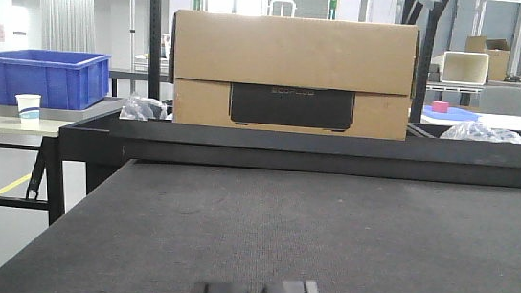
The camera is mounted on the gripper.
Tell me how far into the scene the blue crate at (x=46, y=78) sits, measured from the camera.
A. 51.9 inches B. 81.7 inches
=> A. 51.9 inches
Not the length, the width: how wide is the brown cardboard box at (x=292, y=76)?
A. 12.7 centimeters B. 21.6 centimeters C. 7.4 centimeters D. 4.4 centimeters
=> B. 21.6 centimeters
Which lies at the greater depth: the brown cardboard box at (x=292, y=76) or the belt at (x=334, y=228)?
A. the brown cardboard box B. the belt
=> A. the brown cardboard box
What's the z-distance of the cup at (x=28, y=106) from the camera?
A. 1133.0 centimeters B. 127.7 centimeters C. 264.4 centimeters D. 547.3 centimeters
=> B. 127.7 centimeters
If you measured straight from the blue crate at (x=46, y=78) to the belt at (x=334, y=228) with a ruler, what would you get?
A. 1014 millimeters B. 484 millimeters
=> A. 1014 millimeters
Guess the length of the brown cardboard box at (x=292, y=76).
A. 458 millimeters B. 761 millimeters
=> A. 458 millimeters
